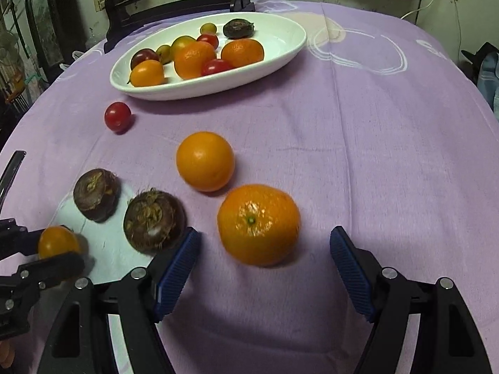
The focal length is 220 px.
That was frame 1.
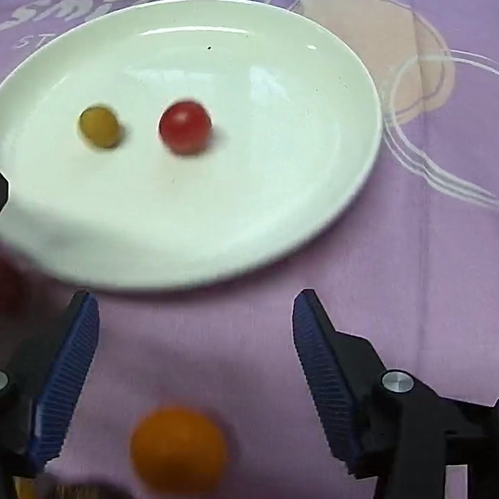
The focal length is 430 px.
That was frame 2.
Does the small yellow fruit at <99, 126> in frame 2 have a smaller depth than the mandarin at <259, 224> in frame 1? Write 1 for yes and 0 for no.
0

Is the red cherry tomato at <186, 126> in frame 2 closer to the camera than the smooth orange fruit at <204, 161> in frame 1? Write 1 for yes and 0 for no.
0

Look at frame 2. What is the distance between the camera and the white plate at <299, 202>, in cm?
21.6

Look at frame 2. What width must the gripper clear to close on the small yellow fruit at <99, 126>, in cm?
2.8

